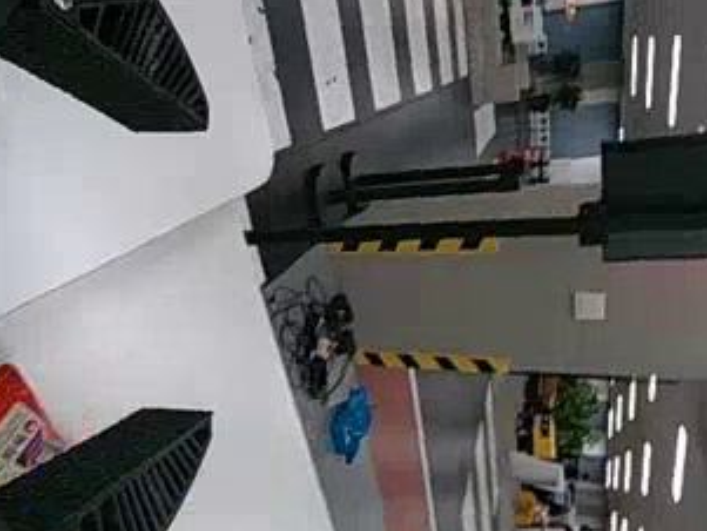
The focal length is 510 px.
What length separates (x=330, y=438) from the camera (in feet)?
7.96

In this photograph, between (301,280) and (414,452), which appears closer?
(301,280)

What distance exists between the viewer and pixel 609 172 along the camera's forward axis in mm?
1296

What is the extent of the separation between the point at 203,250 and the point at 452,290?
1862 mm

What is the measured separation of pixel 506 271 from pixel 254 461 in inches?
69.40

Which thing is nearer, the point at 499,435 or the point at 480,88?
the point at 480,88

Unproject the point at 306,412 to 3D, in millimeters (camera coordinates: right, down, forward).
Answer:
(-197, 633, 2218)

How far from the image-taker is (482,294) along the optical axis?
2.25 meters

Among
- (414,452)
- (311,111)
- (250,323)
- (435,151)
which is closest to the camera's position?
(250,323)

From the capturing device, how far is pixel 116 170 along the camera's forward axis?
15.79 inches

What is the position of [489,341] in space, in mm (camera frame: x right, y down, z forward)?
(634, 355, 2318)

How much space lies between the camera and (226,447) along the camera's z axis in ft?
1.85

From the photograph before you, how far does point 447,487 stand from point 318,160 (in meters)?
3.62

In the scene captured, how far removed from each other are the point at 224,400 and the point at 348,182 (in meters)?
2.16

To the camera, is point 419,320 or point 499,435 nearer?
point 419,320

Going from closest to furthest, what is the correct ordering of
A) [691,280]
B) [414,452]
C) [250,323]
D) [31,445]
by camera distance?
[31,445] < [250,323] < [691,280] < [414,452]

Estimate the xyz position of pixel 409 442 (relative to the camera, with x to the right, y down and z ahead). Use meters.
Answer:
(0.414, 1.287, 3.665)

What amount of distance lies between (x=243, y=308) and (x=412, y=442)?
338.9cm

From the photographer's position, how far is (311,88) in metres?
2.29

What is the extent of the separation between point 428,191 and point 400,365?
0.90m

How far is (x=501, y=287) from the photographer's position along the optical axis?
86.94 inches

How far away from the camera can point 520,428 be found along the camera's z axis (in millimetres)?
10156

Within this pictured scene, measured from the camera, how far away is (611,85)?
11884mm
